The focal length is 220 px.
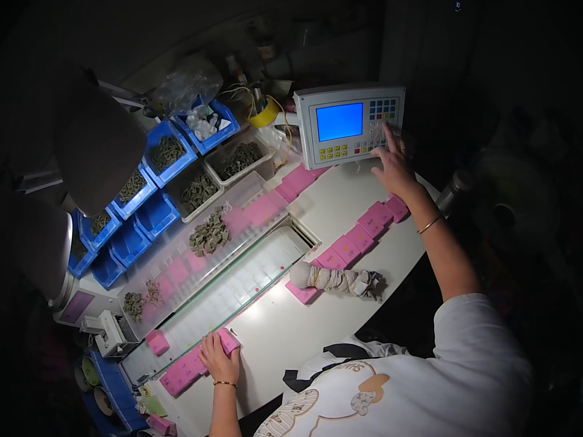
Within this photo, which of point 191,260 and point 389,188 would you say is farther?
point 191,260

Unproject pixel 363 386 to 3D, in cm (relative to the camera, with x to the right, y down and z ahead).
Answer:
(8.1, 19.3, 19.2)

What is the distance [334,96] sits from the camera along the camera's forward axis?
15.53 inches

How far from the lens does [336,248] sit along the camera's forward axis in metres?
0.606

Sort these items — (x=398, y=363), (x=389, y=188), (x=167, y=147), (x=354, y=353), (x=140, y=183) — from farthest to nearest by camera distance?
(x=167, y=147)
(x=140, y=183)
(x=389, y=188)
(x=354, y=353)
(x=398, y=363)

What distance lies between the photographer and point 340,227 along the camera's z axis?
0.672 meters

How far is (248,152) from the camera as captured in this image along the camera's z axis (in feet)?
2.379

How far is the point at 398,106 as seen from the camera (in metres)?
0.426

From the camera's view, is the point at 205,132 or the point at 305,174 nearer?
the point at 205,132

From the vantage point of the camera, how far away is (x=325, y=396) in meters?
0.210

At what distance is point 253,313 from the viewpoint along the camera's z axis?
102.3cm

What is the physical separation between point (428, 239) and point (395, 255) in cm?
27.1

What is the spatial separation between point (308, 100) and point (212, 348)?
2.055 ft

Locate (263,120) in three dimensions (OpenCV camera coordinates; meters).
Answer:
(-0.084, -0.290, 0.618)

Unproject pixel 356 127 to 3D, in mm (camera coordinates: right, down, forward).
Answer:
(146, -203, 457)

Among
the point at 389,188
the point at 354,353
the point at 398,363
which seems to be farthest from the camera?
the point at 389,188

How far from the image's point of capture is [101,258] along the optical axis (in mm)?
570

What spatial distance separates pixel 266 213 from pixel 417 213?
1.472 ft

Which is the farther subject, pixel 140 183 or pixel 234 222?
pixel 234 222

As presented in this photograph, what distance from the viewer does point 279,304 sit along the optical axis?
3.461ft

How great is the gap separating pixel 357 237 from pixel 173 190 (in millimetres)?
642

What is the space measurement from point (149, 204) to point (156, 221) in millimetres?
82

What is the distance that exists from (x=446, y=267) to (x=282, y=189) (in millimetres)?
550
